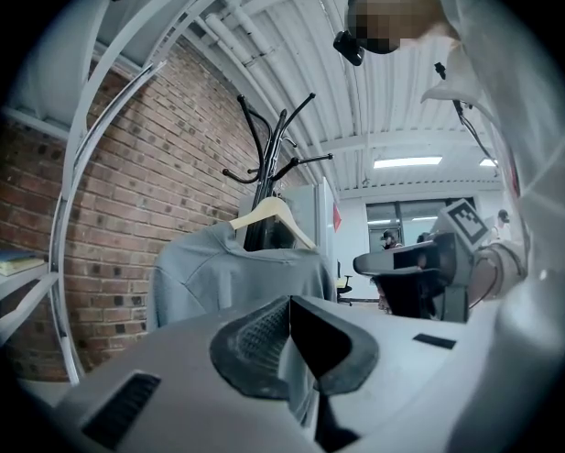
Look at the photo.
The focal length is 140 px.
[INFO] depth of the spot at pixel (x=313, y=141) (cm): 158.6
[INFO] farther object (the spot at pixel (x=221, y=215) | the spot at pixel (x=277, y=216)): spot at pixel (x=221, y=215)
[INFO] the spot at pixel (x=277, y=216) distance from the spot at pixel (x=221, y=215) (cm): 61.6
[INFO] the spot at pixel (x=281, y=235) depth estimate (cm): 49.1
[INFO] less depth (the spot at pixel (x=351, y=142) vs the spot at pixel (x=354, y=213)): spot at pixel (x=351, y=142)
